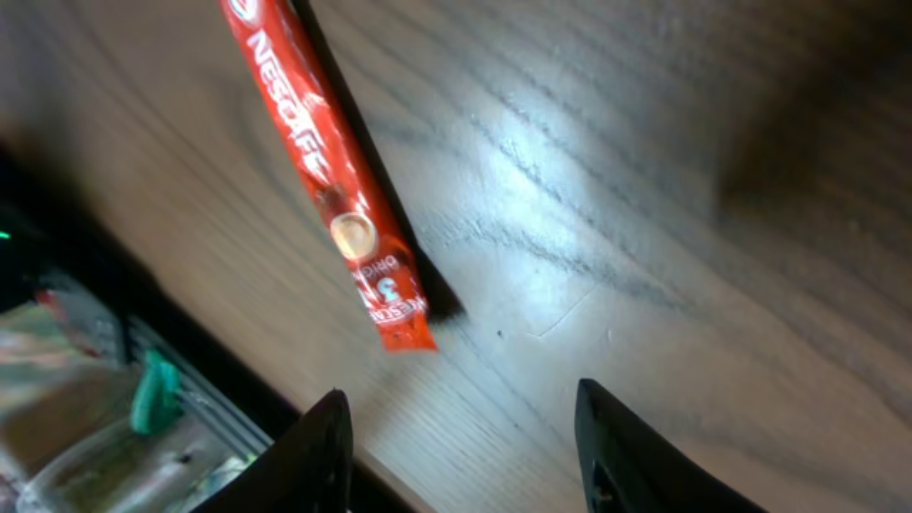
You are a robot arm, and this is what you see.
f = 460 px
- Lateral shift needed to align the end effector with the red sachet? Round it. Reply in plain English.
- 4 centimetres to the left to line up with the red sachet.
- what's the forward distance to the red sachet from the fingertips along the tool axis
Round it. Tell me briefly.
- Around 9 centimetres forward.
